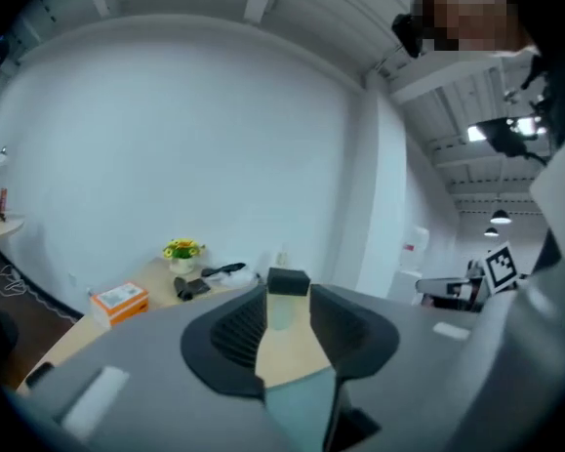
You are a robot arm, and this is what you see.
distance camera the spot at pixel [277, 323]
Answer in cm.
The depth is 48.6cm.
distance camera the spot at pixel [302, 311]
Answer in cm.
The depth is 59.8cm.
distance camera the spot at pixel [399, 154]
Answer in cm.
The depth is 113.8cm.
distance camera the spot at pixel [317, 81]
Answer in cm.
The depth is 96.7cm.
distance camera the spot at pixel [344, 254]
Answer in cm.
The depth is 118.9cm.
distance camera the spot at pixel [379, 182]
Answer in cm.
The depth is 103.4cm.
